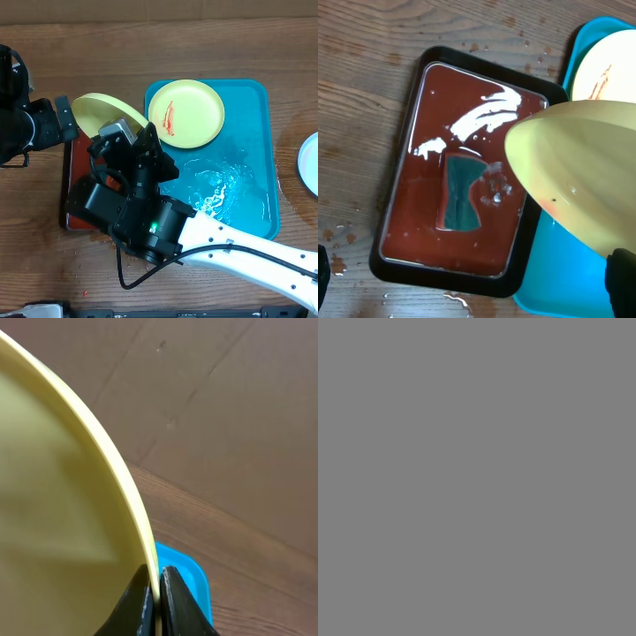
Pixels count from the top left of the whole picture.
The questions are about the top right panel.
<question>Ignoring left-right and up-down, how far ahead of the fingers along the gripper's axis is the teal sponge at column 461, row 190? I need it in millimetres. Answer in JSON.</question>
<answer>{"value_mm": 224}</answer>
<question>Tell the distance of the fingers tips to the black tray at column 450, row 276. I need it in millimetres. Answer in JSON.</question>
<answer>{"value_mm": 300}</answer>
